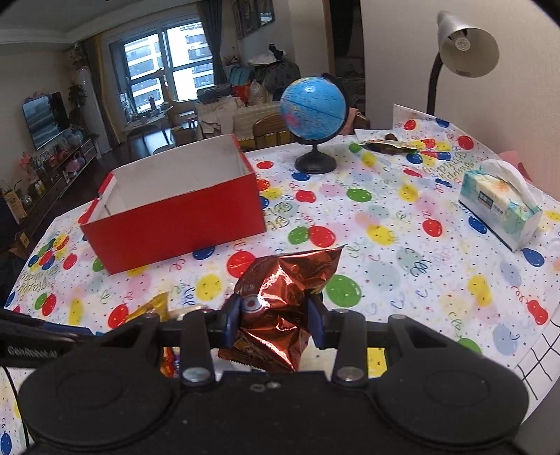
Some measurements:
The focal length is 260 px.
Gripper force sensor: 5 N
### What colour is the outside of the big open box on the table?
The outside of the box is red.

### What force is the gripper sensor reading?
5 N

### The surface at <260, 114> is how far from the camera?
Roughly 75 inches from the viewpoint.

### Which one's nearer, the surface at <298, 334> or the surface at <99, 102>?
That's the surface at <298, 334>.

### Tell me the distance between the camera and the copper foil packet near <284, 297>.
Around 5 inches.

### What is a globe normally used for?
It is used for looking up places on the Earth.

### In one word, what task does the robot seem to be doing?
Grasping

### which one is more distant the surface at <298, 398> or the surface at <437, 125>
The farther one is the surface at <437, 125>.

